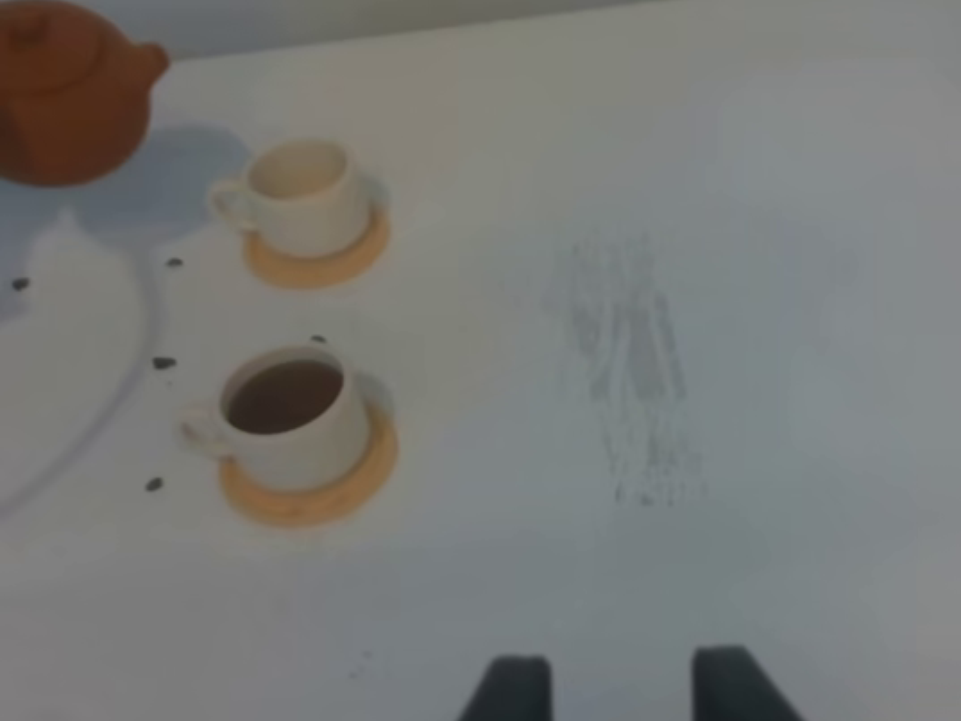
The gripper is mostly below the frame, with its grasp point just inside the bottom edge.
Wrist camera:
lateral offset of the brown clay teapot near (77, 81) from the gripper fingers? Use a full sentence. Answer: Centering the tool tip on the brown clay teapot near (77, 81) calls for a sideways translation of 19.8 centimetres left.
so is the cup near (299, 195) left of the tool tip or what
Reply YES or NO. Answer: YES
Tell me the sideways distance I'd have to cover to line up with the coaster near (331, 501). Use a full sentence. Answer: The side-to-side move that centers the gripper on the coaster near (331, 501) is 9.6 centimetres left.
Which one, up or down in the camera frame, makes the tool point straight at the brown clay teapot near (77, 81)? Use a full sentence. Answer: Per the wrist feed, pointing the jaws at the brown clay teapot near (77, 81) needs a move up.
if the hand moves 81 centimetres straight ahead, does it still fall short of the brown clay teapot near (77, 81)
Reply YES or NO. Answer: NO
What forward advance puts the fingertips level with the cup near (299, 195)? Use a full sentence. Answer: The forward distance from the fingertips along the gripper's axis to the cup near (299, 195) is 42.6 centimetres.
